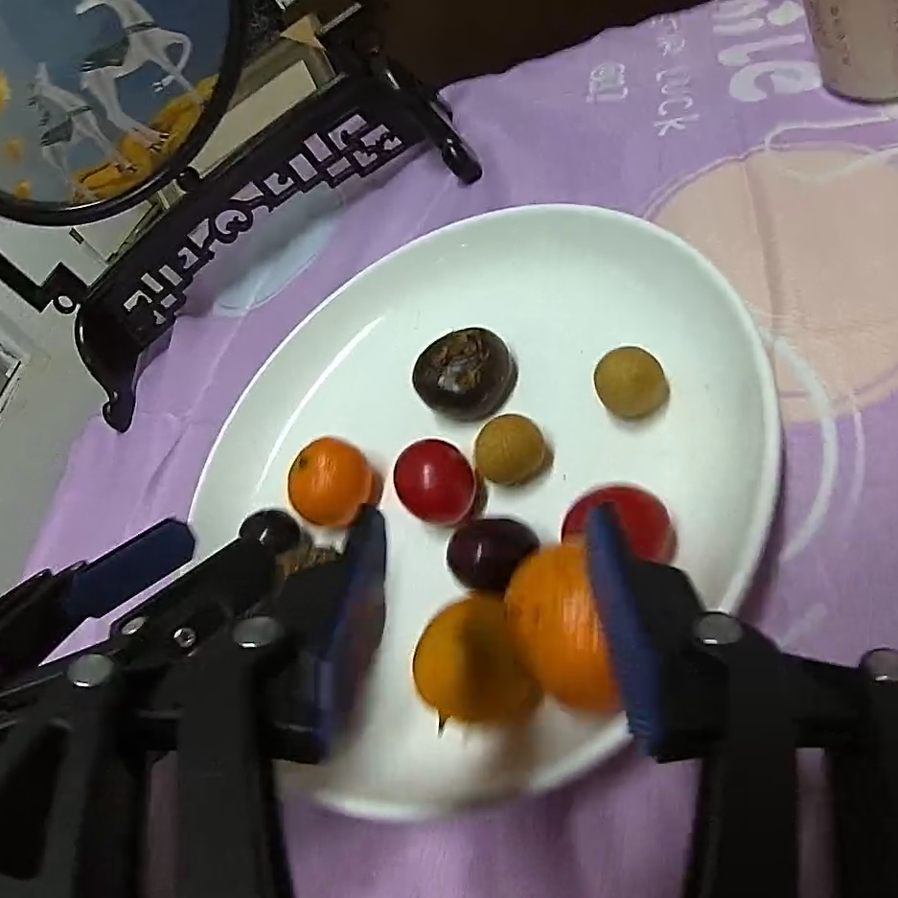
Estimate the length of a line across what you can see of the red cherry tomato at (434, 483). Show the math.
Real size ≈ 2.8 cm
Edge pixels: (408, 510), (463, 455)
Size in pixels = √((463 − 408)² + (510 − 455)²) = 78 px
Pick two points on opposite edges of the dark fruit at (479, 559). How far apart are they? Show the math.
Real size ≈ 2.5 cm
Edge pixels: (462, 582), (512, 519)
Size in pixels = √((512 − 462)² + (582 − 519)²) = 80 px
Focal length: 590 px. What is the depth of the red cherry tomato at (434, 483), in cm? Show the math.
Distance = focal length × real size ÷ size in pixels = 590 × 2.8 ÷ 78 = 21.2 cm
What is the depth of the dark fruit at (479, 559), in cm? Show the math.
Distance = focal length × real size ÷ size in pixels = 590 × 2.5 ÷ 80 = 18.4 cm
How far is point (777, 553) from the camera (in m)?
0.157
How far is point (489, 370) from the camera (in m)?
0.234
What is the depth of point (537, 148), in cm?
37.2
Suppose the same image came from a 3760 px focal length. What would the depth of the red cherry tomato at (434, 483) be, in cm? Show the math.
Distance = focal length × real size ÷ size in pixels = 3760 × 2.8 ÷ 78 = 135.0 cm
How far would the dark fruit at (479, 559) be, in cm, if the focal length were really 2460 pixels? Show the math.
Distance = focal length × real size ÷ size in pixels = 2460 × 2.5 ÷ 80 = 76.9 cm
